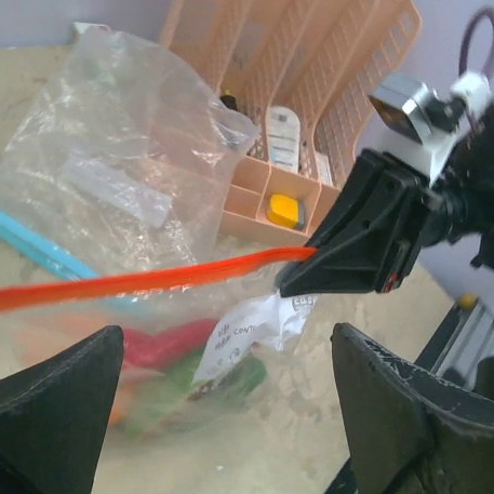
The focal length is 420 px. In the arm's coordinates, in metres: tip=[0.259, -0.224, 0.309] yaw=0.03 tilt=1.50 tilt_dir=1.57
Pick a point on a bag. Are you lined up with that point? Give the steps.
Bag: pixel (185, 386)
Where the gripper would land if lowered straight down: (88, 482)
Gap right in the picture ≈ 0.049 m
Gap up in the picture ≈ 0.061 m
Picture right, in the arm's axes = (cos(yaw), sin(yaw)) = (cos(0.03), sin(0.03)) = (1.000, 0.030)
Picture up, in the arm's axes = (-sin(yaw), cos(yaw)) = (-0.030, 1.000)
Move = gap right × picture right + gap up × picture up = 0.049 × (1.000, 0.030) + 0.061 × (-0.030, 1.000) = (0.047, 0.062) m
Target = tip + move = (0.259, -0.224) + (0.047, 0.062) = (0.306, -0.162) m
Distance to move = √(0.047² + 0.062²) = 0.078 m
Lined up (within 0.02 m)? 0.078 ≥ 0.02, so no
